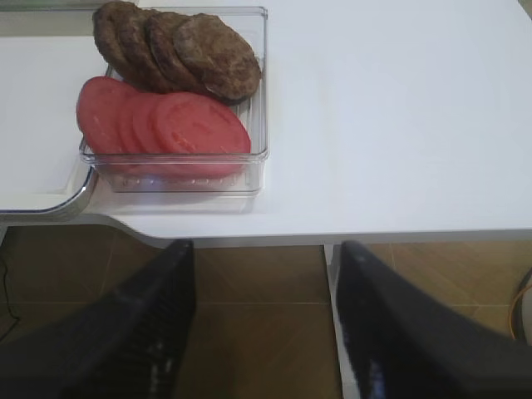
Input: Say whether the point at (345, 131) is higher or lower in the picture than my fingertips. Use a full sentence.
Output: The point at (345, 131) is higher in the picture.
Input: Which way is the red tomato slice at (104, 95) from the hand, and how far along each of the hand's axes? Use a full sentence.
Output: The TCP reaches the red tomato slice at (104, 95) after a tool-frame translation of 124 millimetres to the left, 18 millimetres up and 213 millimetres forward.
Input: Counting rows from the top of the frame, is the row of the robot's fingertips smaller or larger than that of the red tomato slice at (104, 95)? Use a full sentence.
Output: The row number is larger for the robot's fingertips.
